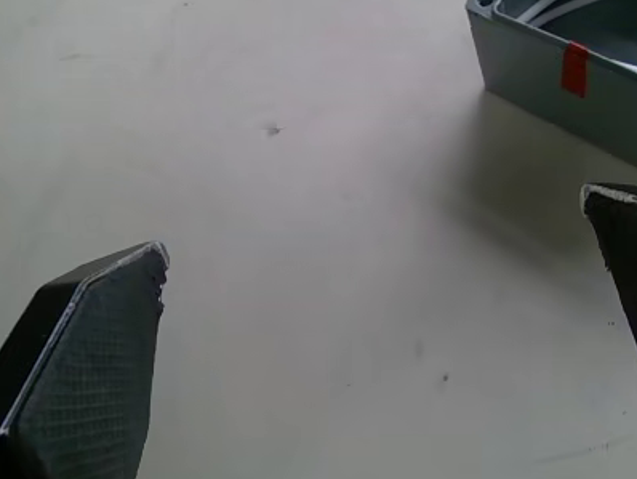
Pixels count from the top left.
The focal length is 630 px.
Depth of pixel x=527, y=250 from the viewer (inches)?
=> 7.4
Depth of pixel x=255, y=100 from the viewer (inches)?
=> 9.8
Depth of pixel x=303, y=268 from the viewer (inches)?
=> 8.2
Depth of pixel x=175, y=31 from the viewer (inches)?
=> 11.0
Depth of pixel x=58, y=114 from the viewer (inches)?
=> 11.1
